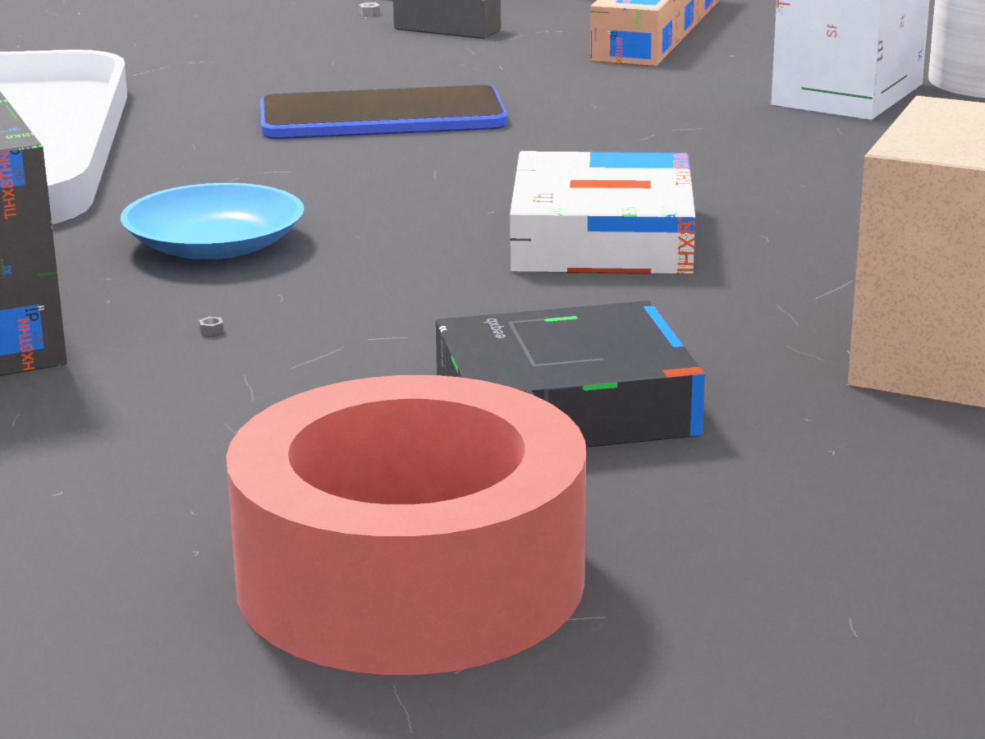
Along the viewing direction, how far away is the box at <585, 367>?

719 mm

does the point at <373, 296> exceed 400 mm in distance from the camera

yes

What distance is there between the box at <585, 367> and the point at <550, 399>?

23 mm

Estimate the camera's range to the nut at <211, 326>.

816 mm

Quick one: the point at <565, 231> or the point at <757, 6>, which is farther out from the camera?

the point at <757, 6>

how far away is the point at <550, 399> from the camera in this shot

705 mm

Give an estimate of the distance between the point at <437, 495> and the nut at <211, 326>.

197 mm

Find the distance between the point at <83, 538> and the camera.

657 mm

